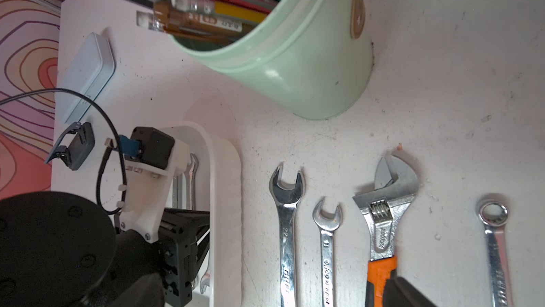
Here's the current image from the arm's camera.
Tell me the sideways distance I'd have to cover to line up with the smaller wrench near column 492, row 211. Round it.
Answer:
right 17 centimetres
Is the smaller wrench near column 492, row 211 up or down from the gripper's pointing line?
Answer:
down
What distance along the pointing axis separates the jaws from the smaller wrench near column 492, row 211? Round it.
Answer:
8 centimetres
